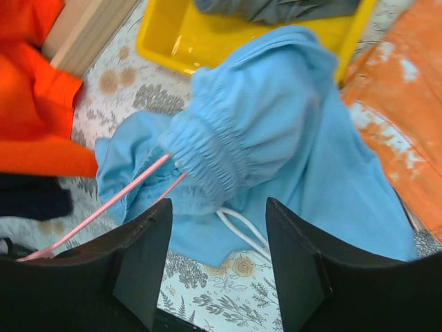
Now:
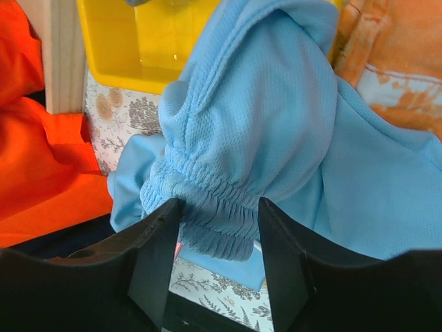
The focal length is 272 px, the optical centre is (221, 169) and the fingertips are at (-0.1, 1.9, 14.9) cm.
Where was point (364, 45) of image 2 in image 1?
[357, 88]
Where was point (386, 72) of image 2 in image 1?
[365, 106]
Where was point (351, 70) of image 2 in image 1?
[347, 99]
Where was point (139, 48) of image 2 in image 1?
[176, 43]
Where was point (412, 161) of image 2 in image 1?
[362, 169]
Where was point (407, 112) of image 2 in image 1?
[367, 135]
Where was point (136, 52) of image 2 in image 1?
[173, 43]
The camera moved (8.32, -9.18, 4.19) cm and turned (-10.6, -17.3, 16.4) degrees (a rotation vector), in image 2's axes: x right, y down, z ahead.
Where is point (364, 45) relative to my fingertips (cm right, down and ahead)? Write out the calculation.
Match in image 1: (357, 88)
Lens distortion: small
Corrected for the turn = (357, 88) rotated by (10.6, 17.3, -16.4) degrees = (454, -62)
Shift in y = -62 - 45 = -107 px
Pixels from centre = -62 - 169 = -231 px
Depth = (focal length * move down - pixels from centre * move ahead) / shift = (272 * (-9.18) - (-231) * 4.19) / (-107) = (-2496.96 - (-967.89)) / (-107) = -1529.07 / (-107) = 14.3 cm
Right of the camera: about 7.7 cm
Down from the camera: about -6.6 cm
Offset = (right, down, depth) - fingertips = (7.7, -6.6, 14.3) - (-0.1, 1.9, 14.9) = (7.8, -8.5, -0.6) cm
Between the fingers? no
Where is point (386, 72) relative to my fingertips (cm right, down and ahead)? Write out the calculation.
Match in image 1: (365, 106)
Lens distortion: small
Corrected for the turn = (365, 106) rotated by (10.6, 17.3, -16.4) degrees = (471, -41)
Shift in y = -41 - 72 = -113 px
Pixels from centre = -41 - 169 = -210 px
Depth = (focal length * move down - pixels from centre * move ahead) / shift = (272 * (-9.18) - (-210) * 4.19) / (-113) = (-2496.96 - (-879.9)) / (-113) = -1617.06 / (-113) = 14.3 cm
Right of the camera = (x - centre x) * depth / focal length = (386 - 221) * 14.3 / 272 = 8.7 cm
Down from the camera = (y - centre y) * depth / focal length = (72 - 169) * 14.3 / 272 = -5.1 cm
Offset = (right, down, depth) - fingertips = (8.7, -5.1, 14.3) - (-0.1, 1.9, 14.9) = (8.8, -7.0, -0.6) cm
Between the fingers? no
